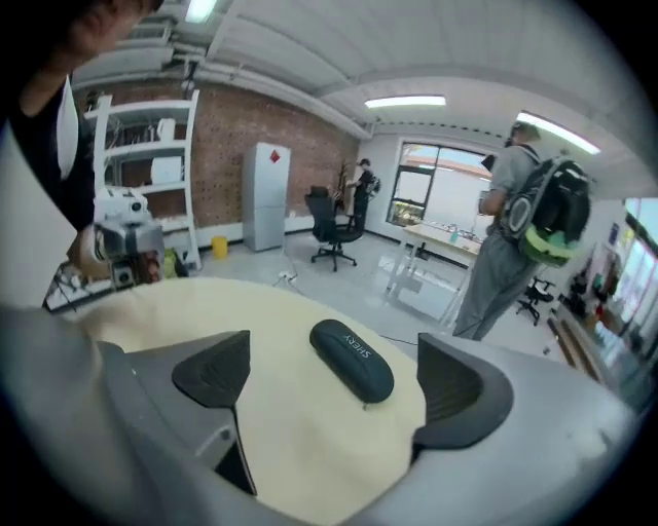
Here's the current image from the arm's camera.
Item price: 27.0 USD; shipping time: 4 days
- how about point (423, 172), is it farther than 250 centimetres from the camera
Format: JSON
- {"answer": true}
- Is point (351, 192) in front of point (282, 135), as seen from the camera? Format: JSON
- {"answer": false}
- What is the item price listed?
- 27.0 USD
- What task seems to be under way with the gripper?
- Picking up the object on the table
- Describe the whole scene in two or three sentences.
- A gripper's two jaws are open over a pale round tabletop with a dark, rounded case lying on it. Behind it is a bright room with a brick wall, white shelves, an office chair and a desk near the windows. A few people are around, including one wearing a large backpack.
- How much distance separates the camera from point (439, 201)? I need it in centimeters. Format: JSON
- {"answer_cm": 315}
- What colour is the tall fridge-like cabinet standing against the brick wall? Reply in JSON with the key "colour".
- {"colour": "light grey"}
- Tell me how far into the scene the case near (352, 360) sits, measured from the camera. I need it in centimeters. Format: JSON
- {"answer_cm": 22}
